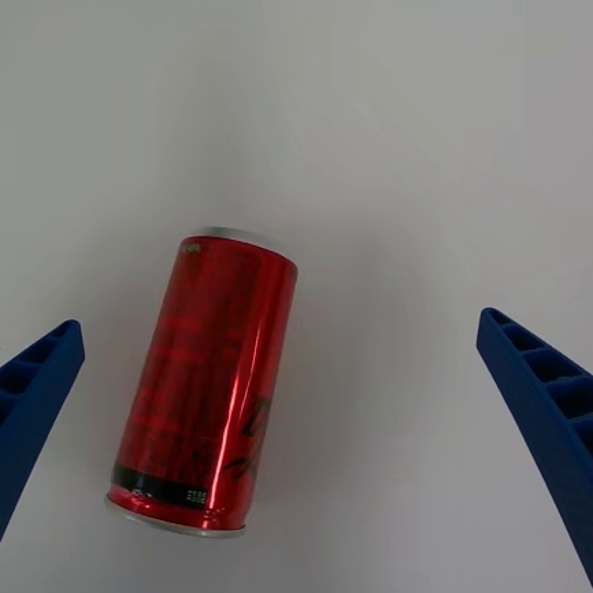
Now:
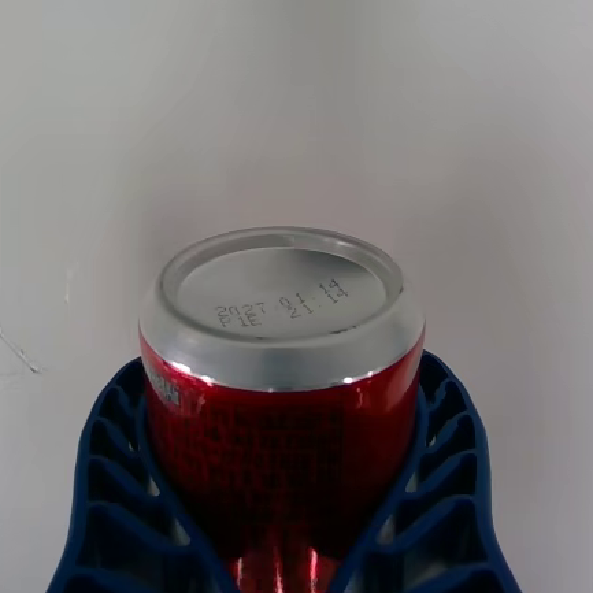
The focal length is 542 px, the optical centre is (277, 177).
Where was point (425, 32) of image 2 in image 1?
[279, 122]
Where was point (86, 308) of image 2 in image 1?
[44, 293]
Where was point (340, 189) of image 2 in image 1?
[228, 211]
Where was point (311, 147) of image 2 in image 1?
[210, 185]
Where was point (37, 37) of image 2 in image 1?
[31, 116]
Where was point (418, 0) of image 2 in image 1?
[274, 105]
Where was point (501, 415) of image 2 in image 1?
[341, 359]
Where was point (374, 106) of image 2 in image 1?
[249, 162]
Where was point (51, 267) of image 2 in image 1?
[20, 264]
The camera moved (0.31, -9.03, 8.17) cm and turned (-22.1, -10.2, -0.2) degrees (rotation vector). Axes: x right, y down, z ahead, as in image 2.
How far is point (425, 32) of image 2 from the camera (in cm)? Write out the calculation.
Same point in image 1: (279, 122)
Lens distortion: small
Without the rotation = (279, 122) rotated by (22.1, 10.2, 0.2) degrees = (385, -114)
Shift in y = -114 - 32 = -146 px
Pixels from centre = -114 - 177 = -291 px
Depth = (focal length * move down - pixels from centre * move ahead) / shift = (542 * (-9.03) - (-291) * 8.17) / (-146) = (-4894.26 - (-2377.47)) / (-146) = -2516.79 / (-146) = 17.2 cm
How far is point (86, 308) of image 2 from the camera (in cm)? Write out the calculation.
Same point in image 1: (44, 293)
Lens distortion: small
Without the rotation = (44, 293) rotated by (22.1, 10.2, 0.2) degrees = (153, 80)
Shift in y = 80 - 308 = -228 px
Pixels from centre = 80 - 177 = -97 px
Depth = (focal length * move down - pixels from centre * move ahead) / shift = (542 * (-9.03) - (-97) * 8.17) / (-228) = (-4894.26 - (-792.49)) / (-228) = -4101.77 / (-228) = 18.0 cm
